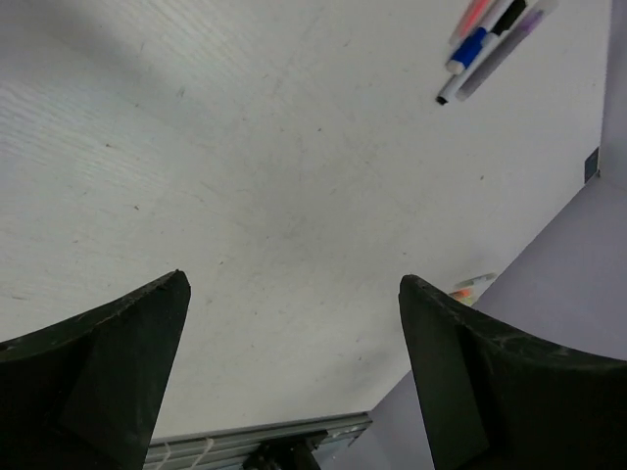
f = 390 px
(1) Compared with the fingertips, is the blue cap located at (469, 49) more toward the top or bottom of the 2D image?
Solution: top
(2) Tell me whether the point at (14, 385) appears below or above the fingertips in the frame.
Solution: below
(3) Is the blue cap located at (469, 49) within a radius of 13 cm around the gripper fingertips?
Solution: no
